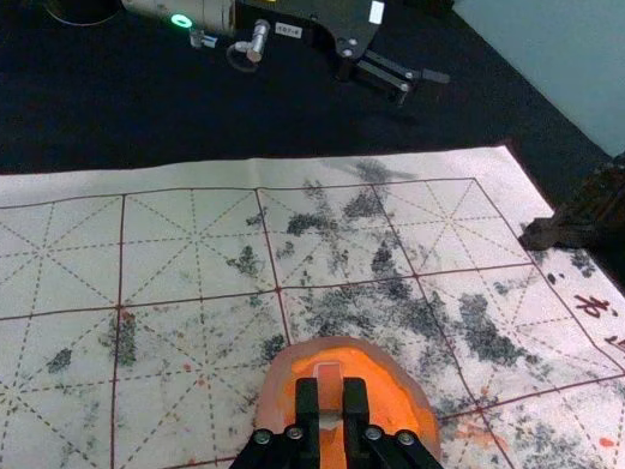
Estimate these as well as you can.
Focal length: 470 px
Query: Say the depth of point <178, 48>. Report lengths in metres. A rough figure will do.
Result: I'd say 0.52 metres.
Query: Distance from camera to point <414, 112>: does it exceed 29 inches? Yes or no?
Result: No
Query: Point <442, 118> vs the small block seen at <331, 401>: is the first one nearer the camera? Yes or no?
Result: No
